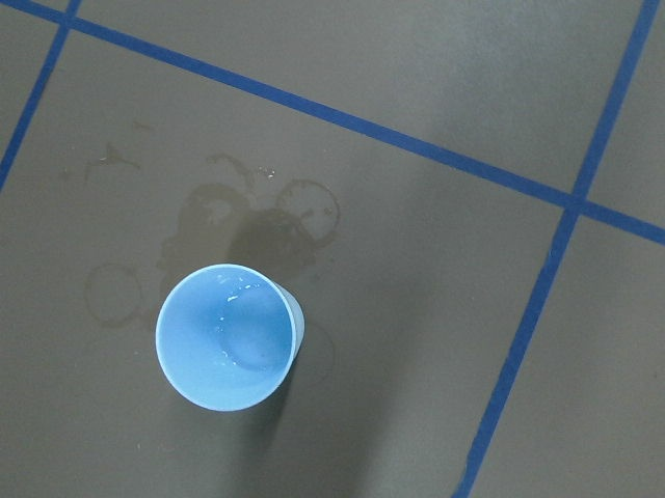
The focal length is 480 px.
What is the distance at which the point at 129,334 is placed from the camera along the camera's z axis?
0.342 m

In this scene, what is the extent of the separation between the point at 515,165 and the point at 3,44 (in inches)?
16.30

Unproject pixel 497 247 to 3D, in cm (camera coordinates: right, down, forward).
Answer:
(11.2, 0.0, 32.7)

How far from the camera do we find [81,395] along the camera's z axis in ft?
1.113

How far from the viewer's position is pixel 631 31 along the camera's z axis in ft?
1.115

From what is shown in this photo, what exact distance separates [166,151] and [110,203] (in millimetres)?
57

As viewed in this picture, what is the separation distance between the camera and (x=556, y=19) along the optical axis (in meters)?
0.346

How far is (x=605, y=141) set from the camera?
0.330m

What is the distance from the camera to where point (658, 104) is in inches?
13.02

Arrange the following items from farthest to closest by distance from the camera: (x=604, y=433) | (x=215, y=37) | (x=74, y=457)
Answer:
(x=215, y=37)
(x=74, y=457)
(x=604, y=433)

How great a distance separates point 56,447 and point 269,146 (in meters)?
0.261

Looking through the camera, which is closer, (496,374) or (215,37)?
(496,374)

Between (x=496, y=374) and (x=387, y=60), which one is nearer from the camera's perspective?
(x=496, y=374)

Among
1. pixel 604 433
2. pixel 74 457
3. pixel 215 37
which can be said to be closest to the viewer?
pixel 604 433

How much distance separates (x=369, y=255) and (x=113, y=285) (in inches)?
7.35

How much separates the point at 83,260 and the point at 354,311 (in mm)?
204

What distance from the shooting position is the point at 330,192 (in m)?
0.344

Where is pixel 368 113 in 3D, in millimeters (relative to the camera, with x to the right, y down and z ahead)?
(26, -98, 350)

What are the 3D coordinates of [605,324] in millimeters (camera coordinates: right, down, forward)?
(179, 51, 314)

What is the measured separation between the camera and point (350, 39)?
35.9 centimetres

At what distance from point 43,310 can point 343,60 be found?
11.36 inches

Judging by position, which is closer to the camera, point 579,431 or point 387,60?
point 579,431

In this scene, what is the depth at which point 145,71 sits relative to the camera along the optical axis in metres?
0.372
